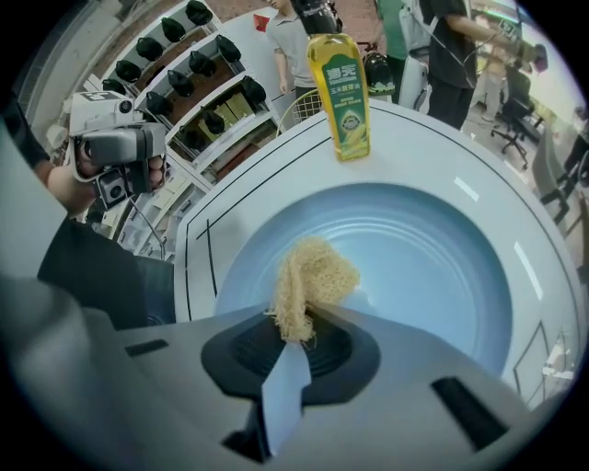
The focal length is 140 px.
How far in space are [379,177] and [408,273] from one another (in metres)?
0.12

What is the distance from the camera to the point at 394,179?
0.14 meters

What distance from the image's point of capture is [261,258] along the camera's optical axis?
0.470ft

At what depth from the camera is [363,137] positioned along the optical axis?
141 mm

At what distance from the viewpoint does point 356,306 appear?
0.10 m

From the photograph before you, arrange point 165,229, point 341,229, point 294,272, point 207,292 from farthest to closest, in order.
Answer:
1. point 165,229
2. point 207,292
3. point 341,229
4. point 294,272

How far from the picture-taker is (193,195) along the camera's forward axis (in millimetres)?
1346

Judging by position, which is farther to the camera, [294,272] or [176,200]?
[176,200]

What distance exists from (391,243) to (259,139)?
1.83 metres

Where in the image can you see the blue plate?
[422, 266]

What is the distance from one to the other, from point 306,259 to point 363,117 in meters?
0.16

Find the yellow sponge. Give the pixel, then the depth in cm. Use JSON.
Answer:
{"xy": [311, 274], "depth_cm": 11.4}

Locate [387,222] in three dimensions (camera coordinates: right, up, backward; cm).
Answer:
(8.5, 0.9, -11.1)

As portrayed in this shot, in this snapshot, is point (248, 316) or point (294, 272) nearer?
point (248, 316)

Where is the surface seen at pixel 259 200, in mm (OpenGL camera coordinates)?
(-54, 51, -216)

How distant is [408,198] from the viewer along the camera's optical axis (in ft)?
0.31

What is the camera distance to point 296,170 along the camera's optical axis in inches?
8.32

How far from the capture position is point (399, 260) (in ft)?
0.32

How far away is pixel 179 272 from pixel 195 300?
0.316 ft
